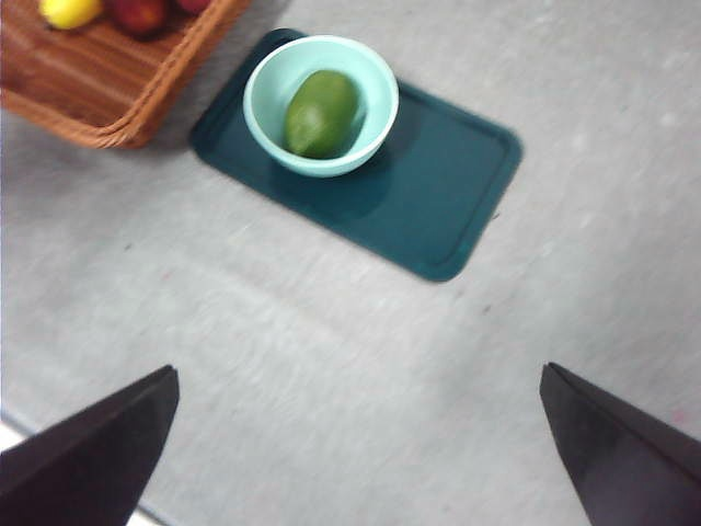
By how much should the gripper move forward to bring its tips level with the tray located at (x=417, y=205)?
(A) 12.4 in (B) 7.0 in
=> (A)
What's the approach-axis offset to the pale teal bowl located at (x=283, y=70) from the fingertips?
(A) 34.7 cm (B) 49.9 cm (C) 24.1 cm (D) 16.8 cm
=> (A)
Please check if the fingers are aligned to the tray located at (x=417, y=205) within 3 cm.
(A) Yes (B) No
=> (B)
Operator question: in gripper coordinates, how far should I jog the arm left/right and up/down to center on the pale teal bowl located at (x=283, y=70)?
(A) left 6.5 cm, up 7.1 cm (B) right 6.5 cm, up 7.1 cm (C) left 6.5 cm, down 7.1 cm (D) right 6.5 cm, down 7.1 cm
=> (A)
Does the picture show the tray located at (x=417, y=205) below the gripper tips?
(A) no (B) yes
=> (A)
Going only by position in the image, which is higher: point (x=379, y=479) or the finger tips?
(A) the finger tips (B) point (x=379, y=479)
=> (A)
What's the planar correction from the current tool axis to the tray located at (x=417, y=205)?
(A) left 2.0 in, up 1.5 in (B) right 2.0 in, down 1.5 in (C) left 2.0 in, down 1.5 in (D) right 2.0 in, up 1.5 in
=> (B)
